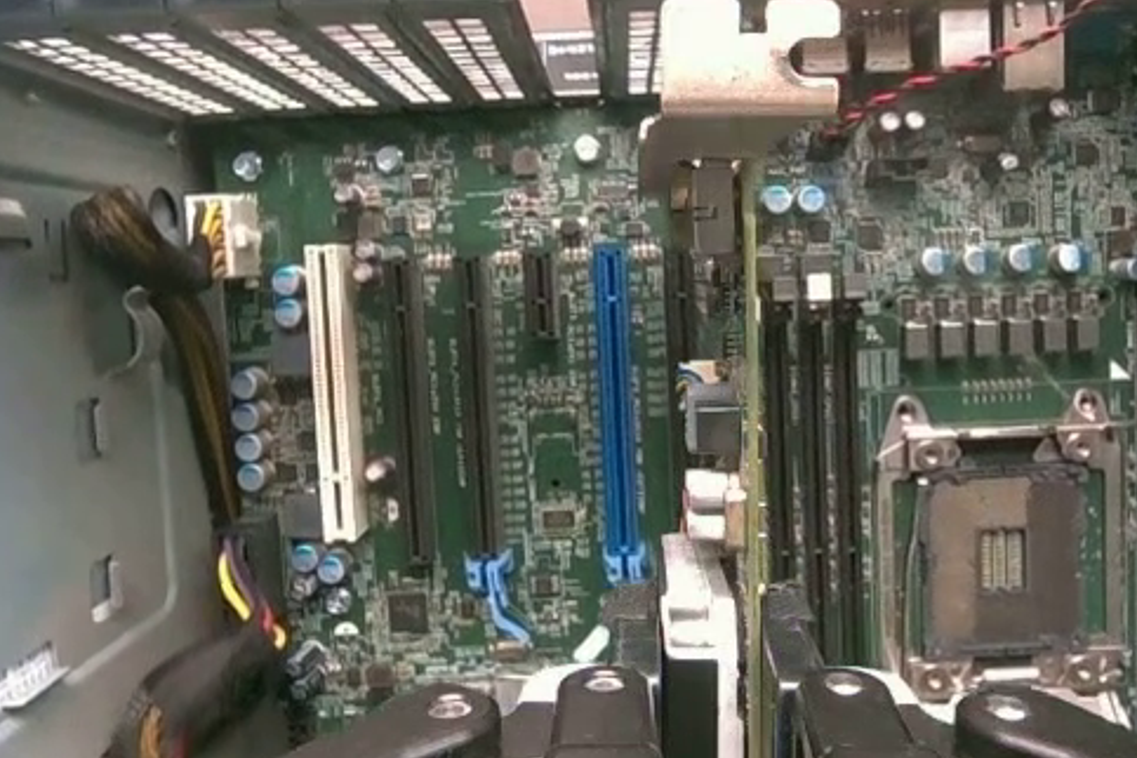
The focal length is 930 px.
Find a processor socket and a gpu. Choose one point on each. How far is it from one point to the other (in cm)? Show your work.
Processor socket: at (996, 556), depth ≈ 28.4 cm
Gpu: at (707, 686), depth ≈ 12.4 cm
Gap across the image ≈ 10.1 cm
Depth gap = 28.4 − 12.4 = 16.0 cm
Distance = √(gap across the image² + depth gap²) = √(10.1² + 16.0²) = 18.9 cm
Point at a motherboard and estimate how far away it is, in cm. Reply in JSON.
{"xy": [490, 203], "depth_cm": 27.5}
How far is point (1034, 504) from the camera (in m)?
0.281
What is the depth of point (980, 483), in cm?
28.0
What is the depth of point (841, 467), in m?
0.279
